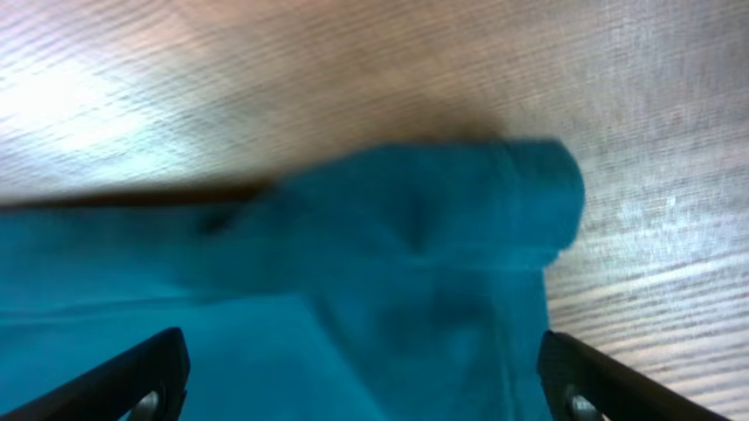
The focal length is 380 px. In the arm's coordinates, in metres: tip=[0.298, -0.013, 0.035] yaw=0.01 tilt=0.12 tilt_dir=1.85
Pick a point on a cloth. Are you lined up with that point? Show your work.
Cloth: at (346, 288)
Where the gripper would land: (375, 269)
Error right in the picture ≈ -0.010 m
Error up in the picture ≈ -0.008 m
Picture right, in the arm's axes = (cos(yaw), sin(yaw)) = (cos(0.01), sin(0.01)) = (1.000, 0.010)
Picture up, in the arm's axes = (-sin(yaw), cos(yaw)) = (-0.010, 1.000)
Move = error right × picture right + error up × picture up = -0.010 × (1.000, 0.010) + (-0.008) × (-0.010, 1.000) = (-0.010, -0.008) m
Target = tip + move = (0.298, -0.013) + (-0.010, -0.008) = (0.288, -0.021) m
Length of the move = √((-0.010)² + (-0.008)²) = 0.013 m
Lined up (within 0.02 m)? 0.013 < 0.02, so yes
